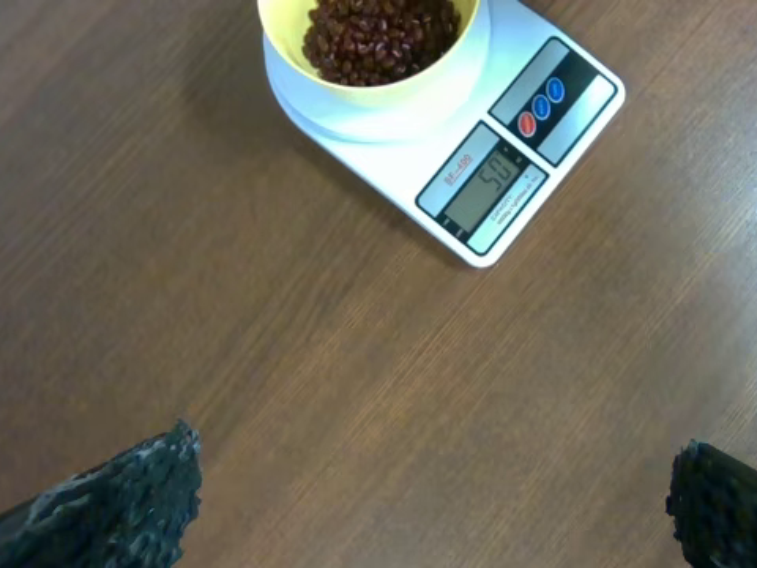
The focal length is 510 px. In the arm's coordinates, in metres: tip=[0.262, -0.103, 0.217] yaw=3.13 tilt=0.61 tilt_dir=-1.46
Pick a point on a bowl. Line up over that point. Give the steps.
Bowl: pixel (279, 26)
Spot straight below the gripper: (470, 394)
Gap right in the picture ~ -0.103 m
Gap up in the picture ~ 0.201 m
Picture right, in the arm's axes = (cos(yaw), sin(yaw)) = (cos(3.13), sin(3.13)) = (-1.000, 0.012)
Picture up, in the arm's axes = (-sin(yaw), cos(yaw)) = (-0.012, -1.000)
Move = gap right * picture right + gap up * picture up = -0.103 * (-1.000, 0.012) + 0.201 * (-0.012, -1.000) = (0.101, -0.202) m
Target = tip + move = (0.262, -0.103) + (0.101, -0.202) = (0.363, -0.305) m
Length of the move = sqrt(0.101**2 + (-0.202)**2) = 0.226 m
Lined up already (within 0.02 m)? 0.226 >= 0.02, so no
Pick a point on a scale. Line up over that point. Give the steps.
Scale: pixel (466, 152)
Spot straight below the gripper: (470, 394)
Gap right in the picture ~ -0.003 m
Gap up in the picture ~ 0.149 m
Picture right, in the arm's axes = (cos(yaw), sin(yaw)) = (cos(3.13), sin(3.13)) = (-1.000, 0.012)
Picture up, in the arm's axes = (-sin(yaw), cos(yaw)) = (-0.012, -1.000)
Move = gap right * picture right + gap up * picture up = -0.003 * (-1.000, 0.012) + 0.149 * (-0.012, -1.000) = (0.001, -0.149) m
Target = tip + move = (0.262, -0.103) + (0.001, -0.149) = (0.263, -0.252) m
Length of the move = sqrt(0.001**2 + (-0.149)**2) = 0.149 m
Lined up already (within 0.02 m)? 0.149 >= 0.02, so no
